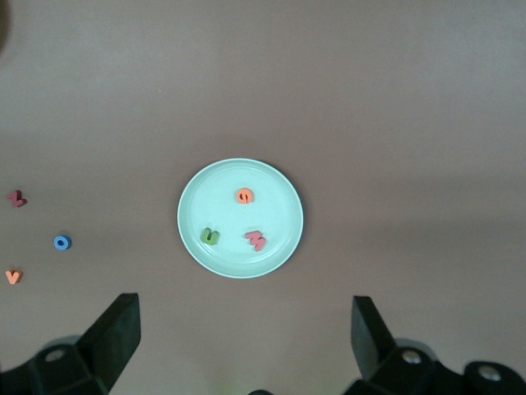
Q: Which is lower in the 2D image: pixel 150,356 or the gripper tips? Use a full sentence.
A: Pixel 150,356 is lower in the 2D image.
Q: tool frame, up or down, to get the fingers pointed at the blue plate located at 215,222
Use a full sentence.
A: To aim directly at the blue plate located at 215,222, the end effector must shift, in its own frame, down.
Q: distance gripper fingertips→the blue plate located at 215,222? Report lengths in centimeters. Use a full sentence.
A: The blue plate located at 215,222 lies roughly 43.6 centimeters from the fingertips.
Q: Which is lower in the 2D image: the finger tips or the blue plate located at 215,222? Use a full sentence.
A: The finger tips are lower in the 2D image.
